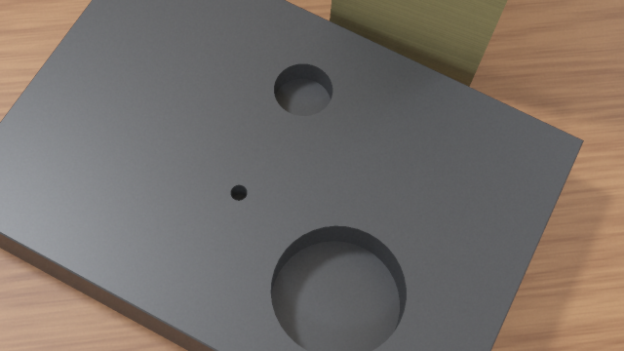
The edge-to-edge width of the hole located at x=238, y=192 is 0.6 centimeters.
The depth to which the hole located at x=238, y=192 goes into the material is 0.9 centimeters.
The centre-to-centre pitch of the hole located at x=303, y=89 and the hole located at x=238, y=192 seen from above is 4.5 centimeters.
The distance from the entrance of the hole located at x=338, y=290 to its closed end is 1.6 centimeters.
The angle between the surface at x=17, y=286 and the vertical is 90°.
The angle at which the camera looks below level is 68°.
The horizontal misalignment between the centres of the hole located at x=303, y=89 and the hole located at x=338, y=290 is 7.3 centimeters.
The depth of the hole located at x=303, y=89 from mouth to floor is 1.1 centimeters.
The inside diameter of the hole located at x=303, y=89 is 2.1 centimeters.
